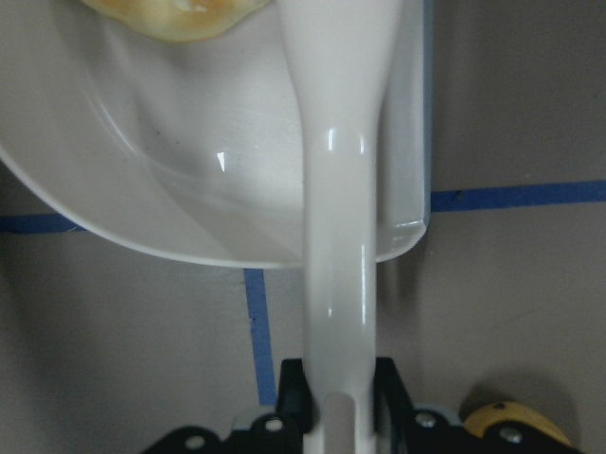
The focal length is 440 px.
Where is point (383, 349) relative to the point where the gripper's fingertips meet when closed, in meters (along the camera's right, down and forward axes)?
(0.028, 0.006, 0.069)

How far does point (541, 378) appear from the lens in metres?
0.229

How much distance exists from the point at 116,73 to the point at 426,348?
0.199m

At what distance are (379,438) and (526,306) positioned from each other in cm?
12.1

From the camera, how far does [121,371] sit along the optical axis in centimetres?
24.2

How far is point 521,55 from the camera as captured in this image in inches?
7.27

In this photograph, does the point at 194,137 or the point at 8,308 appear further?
the point at 8,308

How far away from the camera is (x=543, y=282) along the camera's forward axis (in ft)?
0.701

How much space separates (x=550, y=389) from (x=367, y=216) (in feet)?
0.578

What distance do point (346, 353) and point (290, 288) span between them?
96 millimetres

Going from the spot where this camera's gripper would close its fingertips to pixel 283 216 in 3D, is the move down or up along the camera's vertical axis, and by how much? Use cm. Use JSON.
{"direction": "up", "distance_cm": 6.4}

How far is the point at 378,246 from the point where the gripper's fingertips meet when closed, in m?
0.064

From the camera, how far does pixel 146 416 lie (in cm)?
25.0

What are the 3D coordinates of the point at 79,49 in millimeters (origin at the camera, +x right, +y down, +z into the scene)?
(-97, -73, 183)

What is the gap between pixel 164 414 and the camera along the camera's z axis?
24.8 centimetres

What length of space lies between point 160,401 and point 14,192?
0.443 feet

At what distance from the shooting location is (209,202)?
0.203m

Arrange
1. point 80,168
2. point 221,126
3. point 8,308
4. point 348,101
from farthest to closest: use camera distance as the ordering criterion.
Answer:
1. point 8,308
2. point 221,126
3. point 80,168
4. point 348,101

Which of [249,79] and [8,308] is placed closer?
[249,79]

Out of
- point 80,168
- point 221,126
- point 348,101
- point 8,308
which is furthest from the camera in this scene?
point 8,308

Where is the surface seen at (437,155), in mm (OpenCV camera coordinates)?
(58, -31, 198)

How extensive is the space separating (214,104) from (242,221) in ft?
0.176

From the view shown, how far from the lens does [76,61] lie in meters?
0.183

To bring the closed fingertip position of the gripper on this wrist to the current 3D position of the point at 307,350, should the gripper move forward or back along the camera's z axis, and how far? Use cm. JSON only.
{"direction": "back", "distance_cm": 2.8}

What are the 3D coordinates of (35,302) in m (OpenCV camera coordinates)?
(-0.146, 0.042, 0.233)

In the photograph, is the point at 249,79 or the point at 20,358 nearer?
the point at 249,79

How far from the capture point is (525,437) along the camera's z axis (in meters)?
0.103
